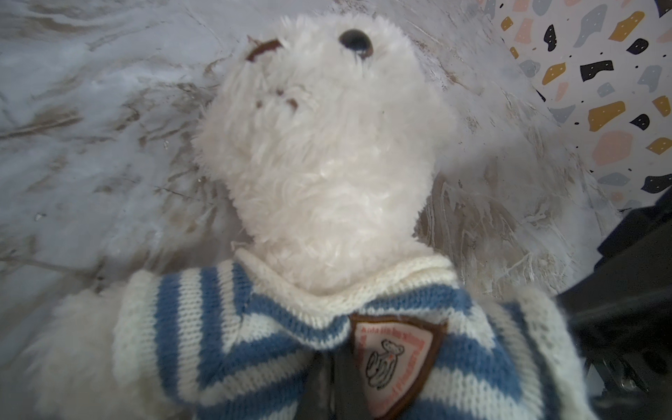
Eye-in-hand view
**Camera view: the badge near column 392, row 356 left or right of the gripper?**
right

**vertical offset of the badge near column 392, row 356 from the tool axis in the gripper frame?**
0.015 m up

